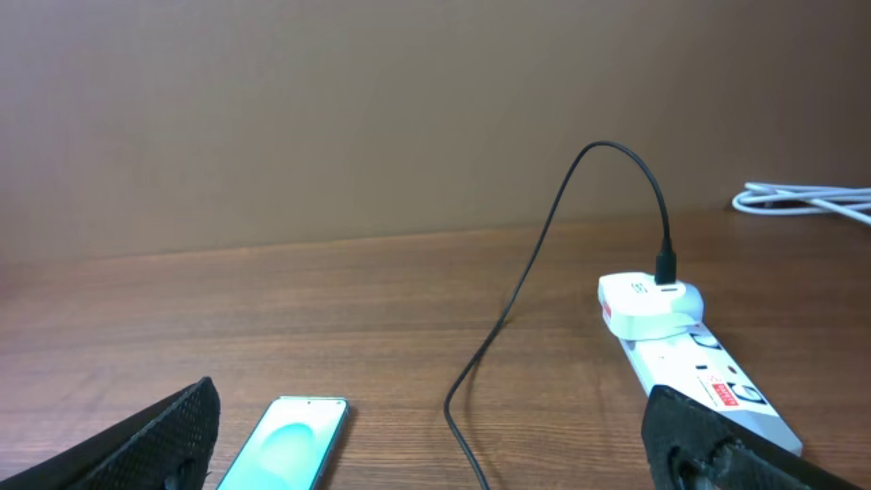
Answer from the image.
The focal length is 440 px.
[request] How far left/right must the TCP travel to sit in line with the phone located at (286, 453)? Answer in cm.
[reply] left: 10.3
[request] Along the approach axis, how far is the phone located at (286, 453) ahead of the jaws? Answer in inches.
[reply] 5.8
